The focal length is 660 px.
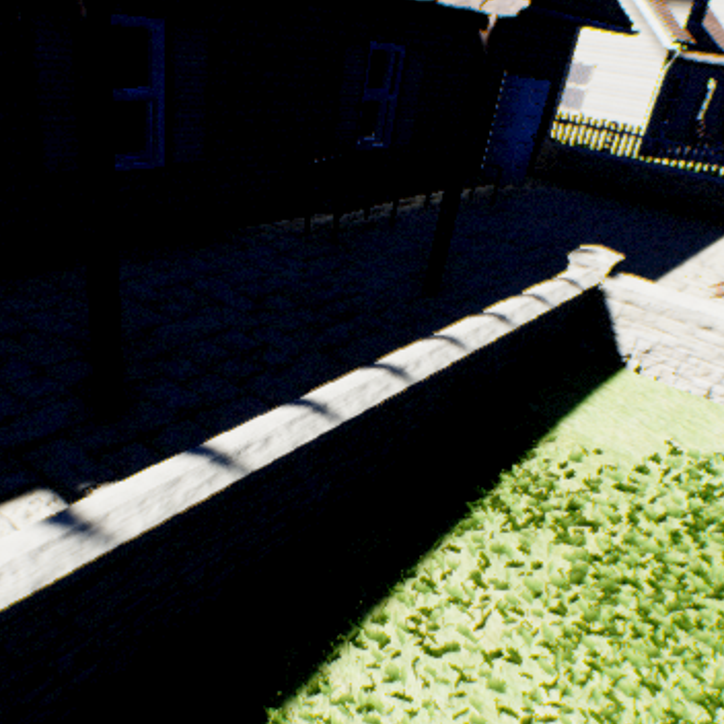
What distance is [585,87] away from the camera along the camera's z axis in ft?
79.6

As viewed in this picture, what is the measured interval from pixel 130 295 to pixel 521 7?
4980 mm

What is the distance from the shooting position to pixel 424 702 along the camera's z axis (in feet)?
11.0

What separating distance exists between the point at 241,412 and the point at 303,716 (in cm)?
261

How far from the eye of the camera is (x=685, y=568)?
4.59 m

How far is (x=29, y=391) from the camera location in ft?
16.6

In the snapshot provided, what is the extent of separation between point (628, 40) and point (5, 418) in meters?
24.1

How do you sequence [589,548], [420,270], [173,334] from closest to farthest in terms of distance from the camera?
[589,548] → [173,334] → [420,270]

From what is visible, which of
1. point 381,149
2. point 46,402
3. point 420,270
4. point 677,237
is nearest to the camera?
point 46,402

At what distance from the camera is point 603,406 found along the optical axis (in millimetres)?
6562

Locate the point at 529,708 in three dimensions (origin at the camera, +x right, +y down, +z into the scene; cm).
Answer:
(87, 184, 339)

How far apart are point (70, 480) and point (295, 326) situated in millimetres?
3271

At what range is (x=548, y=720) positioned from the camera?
336 centimetres

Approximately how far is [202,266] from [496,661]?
603cm

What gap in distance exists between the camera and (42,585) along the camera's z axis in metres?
2.45

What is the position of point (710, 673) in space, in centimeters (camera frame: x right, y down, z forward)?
(201, 183, 384)

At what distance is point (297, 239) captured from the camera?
32.1 ft

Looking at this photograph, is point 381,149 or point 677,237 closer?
point 381,149

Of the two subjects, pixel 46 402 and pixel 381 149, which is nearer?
pixel 46 402

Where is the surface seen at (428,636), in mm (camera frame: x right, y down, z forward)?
(379, 1614, 3752)

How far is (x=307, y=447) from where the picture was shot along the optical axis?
3.71 m

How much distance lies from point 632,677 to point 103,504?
3.08 m

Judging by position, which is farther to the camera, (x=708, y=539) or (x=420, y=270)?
(x=420, y=270)
